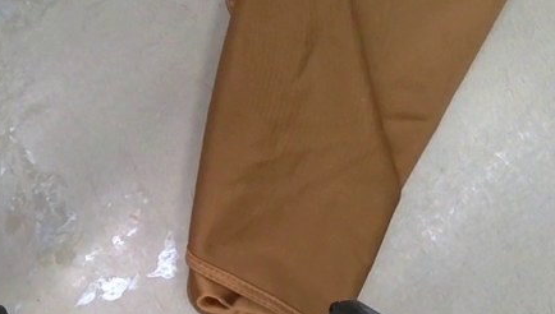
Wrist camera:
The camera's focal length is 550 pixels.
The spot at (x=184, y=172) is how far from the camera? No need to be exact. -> about 32 centimeters
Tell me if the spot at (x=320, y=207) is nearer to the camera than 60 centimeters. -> yes
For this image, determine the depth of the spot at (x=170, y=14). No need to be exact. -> about 32 centimeters
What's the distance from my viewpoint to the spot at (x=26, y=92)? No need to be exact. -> about 31 centimeters
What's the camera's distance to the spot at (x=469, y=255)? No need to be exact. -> about 35 centimeters
